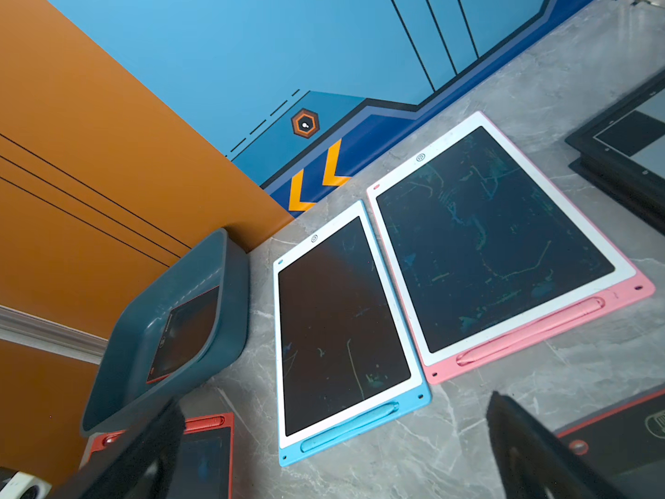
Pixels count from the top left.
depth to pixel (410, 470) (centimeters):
28.1
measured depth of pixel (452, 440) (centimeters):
27.2
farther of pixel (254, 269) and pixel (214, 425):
pixel (254, 269)
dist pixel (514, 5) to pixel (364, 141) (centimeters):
26.8
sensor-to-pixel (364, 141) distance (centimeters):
52.7
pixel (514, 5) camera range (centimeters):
41.4
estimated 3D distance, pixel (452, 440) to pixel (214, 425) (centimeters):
26.2
